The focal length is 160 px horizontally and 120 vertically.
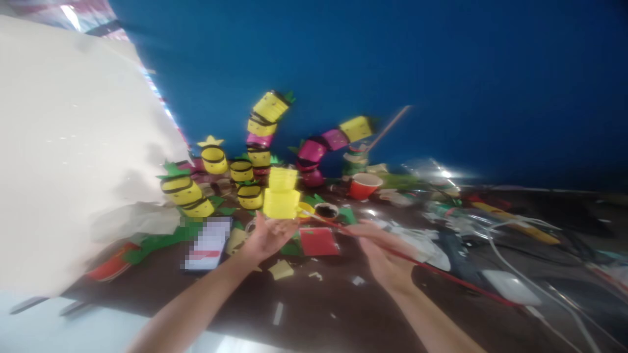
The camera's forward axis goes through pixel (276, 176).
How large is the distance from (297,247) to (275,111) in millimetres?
409

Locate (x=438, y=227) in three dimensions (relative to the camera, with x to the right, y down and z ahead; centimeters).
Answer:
(38.5, 16.1, 37.1)

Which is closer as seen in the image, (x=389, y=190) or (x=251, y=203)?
(x=251, y=203)

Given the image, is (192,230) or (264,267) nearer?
(264,267)

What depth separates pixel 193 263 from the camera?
1.042 ft

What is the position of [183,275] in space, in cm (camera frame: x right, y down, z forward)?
(-18.5, 26.3, 31.0)

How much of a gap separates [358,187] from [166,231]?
497 mm

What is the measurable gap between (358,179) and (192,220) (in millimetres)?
475

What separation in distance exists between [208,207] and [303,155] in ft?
1.024

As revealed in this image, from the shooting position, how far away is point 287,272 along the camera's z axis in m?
0.301

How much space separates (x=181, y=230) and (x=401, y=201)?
0.588 metres

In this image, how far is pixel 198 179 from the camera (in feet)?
1.561

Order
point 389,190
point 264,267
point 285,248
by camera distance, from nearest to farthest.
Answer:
point 264,267 → point 285,248 → point 389,190

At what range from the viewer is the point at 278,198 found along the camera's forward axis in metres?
0.277

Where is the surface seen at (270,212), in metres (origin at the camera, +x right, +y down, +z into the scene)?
(-0.011, 0.087, 0.280)

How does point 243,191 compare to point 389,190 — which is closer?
point 243,191

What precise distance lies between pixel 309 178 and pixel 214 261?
0.355m

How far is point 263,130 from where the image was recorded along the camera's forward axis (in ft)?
1.289

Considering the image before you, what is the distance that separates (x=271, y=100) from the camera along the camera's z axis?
1.109ft

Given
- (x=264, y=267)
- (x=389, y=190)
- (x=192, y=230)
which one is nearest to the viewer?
(x=264, y=267)

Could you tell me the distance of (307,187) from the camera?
51.8 cm

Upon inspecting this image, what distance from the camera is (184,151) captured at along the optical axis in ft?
1.622

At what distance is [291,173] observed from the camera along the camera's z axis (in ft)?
1.270
